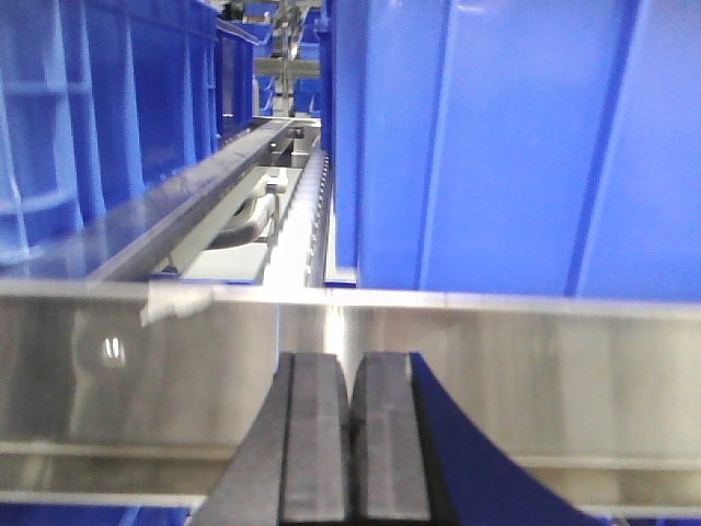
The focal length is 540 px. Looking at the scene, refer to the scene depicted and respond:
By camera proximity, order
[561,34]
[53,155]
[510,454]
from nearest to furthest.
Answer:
[561,34], [510,454], [53,155]

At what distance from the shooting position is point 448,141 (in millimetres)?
218

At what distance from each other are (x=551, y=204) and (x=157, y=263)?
0.686ft

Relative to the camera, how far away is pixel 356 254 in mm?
266

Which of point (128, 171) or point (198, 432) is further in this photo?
point (128, 171)

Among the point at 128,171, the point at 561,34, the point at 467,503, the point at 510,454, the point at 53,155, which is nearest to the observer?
the point at 467,503

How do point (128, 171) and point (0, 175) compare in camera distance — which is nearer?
point (0, 175)

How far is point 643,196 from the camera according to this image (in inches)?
8.85

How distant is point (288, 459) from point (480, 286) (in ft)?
0.561

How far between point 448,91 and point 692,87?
0.094 meters

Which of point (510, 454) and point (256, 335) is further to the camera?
point (510, 454)

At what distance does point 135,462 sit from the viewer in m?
0.229

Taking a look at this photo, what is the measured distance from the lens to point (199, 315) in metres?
0.207

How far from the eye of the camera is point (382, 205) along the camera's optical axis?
229mm

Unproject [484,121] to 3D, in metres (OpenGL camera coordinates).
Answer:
(0.054, 0.050, -0.215)

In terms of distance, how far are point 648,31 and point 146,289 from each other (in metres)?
0.212

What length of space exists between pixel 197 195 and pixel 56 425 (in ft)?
0.633

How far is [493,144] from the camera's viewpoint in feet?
0.718

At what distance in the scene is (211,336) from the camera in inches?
8.28

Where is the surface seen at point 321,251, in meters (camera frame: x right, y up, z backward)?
(-0.020, -0.004, -0.382)

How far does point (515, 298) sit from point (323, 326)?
0.080 meters

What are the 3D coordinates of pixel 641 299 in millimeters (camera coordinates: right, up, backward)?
(128, -24, -238)

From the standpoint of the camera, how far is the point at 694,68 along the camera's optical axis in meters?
0.207
